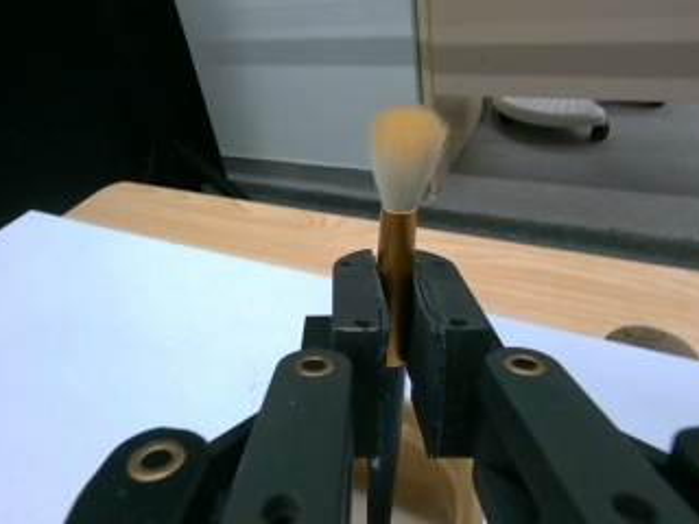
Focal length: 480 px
Of the makeup brush at (405, 173) and the point at (665, 429), is the latter farther from the camera? (yes/no) Answer: yes
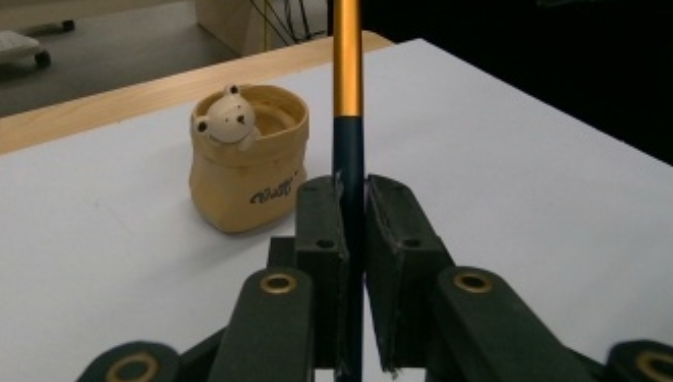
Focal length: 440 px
Of the makeup brush at (346, 57) and the point at (529, 145), is the latter farther from the camera? (yes/no) Answer: yes
